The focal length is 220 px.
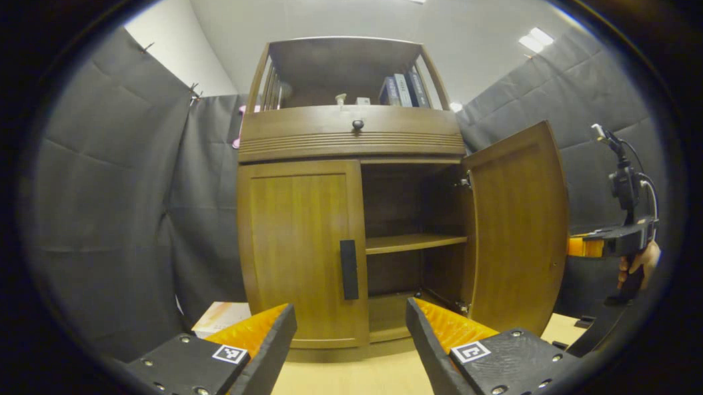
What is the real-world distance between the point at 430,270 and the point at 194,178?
1261 mm

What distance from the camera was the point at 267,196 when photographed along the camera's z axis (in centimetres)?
44.9

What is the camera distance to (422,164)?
53.2cm

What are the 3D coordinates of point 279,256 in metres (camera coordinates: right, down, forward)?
(-0.157, 0.146, 0.432)

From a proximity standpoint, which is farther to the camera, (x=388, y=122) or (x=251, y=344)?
(x=388, y=122)

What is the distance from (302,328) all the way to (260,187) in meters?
0.397

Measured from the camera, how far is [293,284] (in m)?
0.426

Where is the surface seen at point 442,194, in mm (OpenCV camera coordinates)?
(287, -10, 630)

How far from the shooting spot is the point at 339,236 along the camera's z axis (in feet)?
1.481

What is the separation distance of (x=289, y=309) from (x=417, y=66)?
3.248 ft

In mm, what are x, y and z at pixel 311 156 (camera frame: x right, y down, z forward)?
(-93, -110, 484)

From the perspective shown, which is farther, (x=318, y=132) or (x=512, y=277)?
(x=318, y=132)

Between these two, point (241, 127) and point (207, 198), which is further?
point (207, 198)

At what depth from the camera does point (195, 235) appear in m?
0.868

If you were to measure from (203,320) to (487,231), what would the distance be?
87.5 centimetres

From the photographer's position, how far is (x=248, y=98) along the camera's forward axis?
52.9cm

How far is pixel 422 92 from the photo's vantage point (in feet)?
2.263

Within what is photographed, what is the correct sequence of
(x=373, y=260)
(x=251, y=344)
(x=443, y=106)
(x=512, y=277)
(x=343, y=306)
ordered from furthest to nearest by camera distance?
(x=373, y=260)
(x=443, y=106)
(x=343, y=306)
(x=512, y=277)
(x=251, y=344)

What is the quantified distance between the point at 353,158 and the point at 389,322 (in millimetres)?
565

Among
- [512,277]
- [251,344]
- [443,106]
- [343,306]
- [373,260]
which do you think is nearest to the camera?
[251,344]

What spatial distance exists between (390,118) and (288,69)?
650 millimetres

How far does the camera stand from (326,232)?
45.1 centimetres

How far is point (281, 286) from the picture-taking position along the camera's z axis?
1.386 ft
